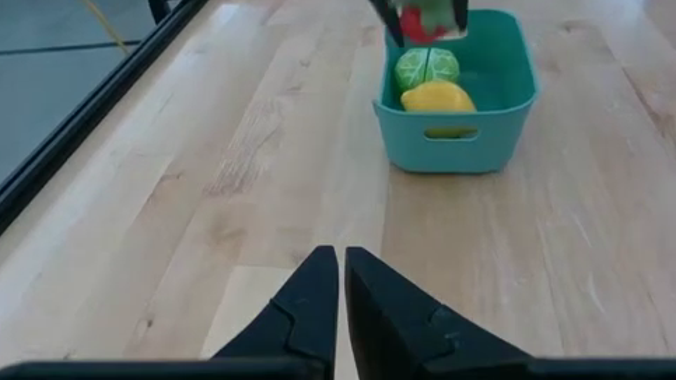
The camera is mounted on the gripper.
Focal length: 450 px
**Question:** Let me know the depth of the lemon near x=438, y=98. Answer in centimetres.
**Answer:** 34.2

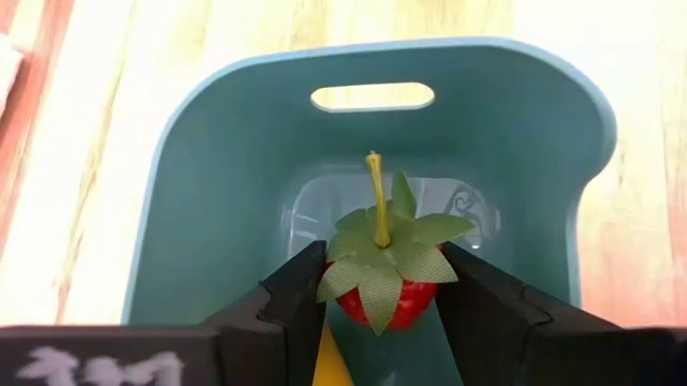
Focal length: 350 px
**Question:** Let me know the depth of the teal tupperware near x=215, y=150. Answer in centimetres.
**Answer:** 10.3

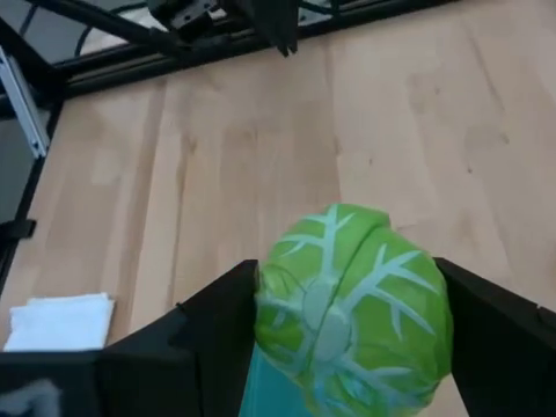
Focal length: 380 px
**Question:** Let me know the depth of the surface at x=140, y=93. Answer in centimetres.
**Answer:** 57.5

